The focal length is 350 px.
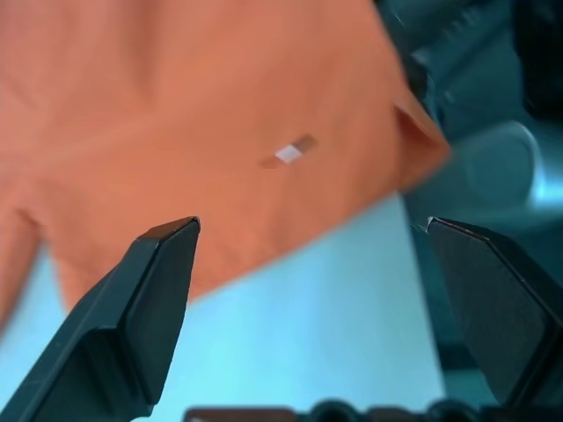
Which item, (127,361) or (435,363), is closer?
(127,361)

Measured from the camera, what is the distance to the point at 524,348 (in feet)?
0.207

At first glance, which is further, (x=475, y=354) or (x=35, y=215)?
(x=35, y=215)

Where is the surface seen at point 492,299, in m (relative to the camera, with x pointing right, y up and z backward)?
(0.045, -0.019, -0.073)

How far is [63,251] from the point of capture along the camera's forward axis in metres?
0.255

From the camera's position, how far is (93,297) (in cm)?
6.4

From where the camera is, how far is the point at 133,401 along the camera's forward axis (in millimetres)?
67

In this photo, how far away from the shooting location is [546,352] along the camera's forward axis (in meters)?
0.060

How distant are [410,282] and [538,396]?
0.118 m

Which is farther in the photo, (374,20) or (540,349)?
(374,20)

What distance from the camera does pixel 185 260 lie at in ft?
0.298

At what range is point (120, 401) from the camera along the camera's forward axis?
0.064 metres

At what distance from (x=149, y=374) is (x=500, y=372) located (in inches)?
2.76

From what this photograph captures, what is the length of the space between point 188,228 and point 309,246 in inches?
4.44

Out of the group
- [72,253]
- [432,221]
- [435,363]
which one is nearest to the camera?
[432,221]

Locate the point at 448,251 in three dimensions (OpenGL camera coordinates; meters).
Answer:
(0.045, -0.011, -0.093)

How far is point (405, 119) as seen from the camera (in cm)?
18.6

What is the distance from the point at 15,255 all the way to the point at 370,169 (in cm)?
27.3

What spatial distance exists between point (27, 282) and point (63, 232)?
0.058 m

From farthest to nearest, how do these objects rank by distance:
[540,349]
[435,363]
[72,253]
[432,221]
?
[72,253] → [435,363] → [432,221] → [540,349]

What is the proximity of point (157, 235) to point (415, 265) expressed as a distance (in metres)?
0.141

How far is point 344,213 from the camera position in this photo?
192 mm

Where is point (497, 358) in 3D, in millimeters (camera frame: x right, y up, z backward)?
(45, -30, -71)
